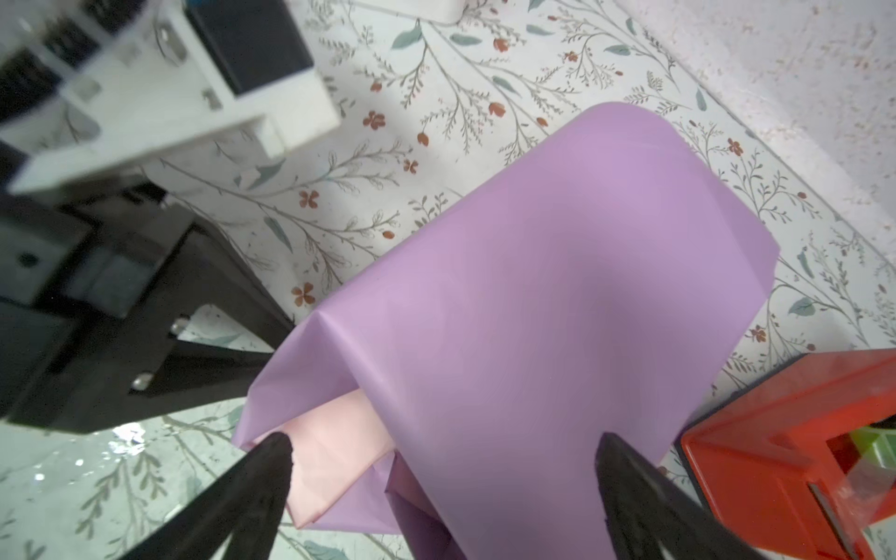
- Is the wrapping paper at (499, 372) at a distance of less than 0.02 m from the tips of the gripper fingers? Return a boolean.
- False
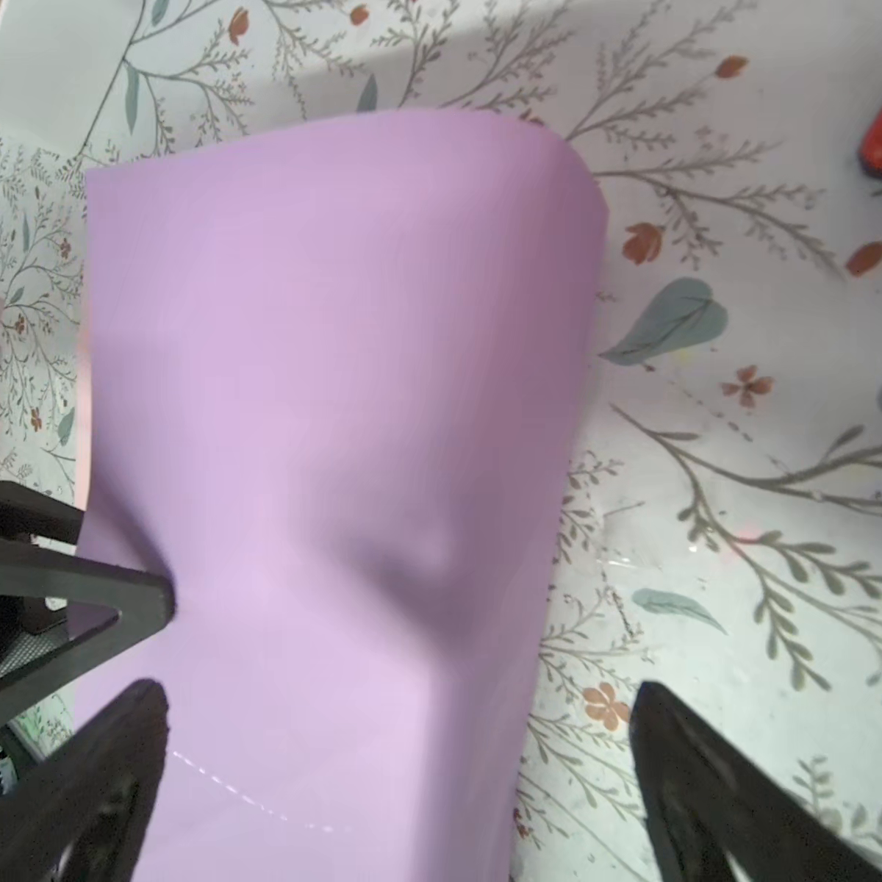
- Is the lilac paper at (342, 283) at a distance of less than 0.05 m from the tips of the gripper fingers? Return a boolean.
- False
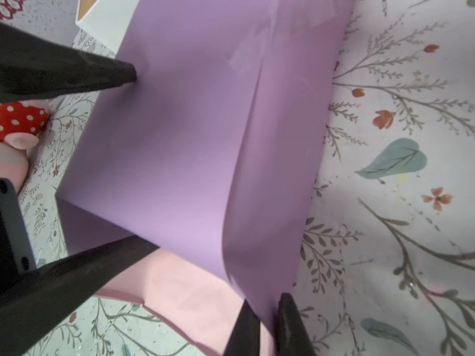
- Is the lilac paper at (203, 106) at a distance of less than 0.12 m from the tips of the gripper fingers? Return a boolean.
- True
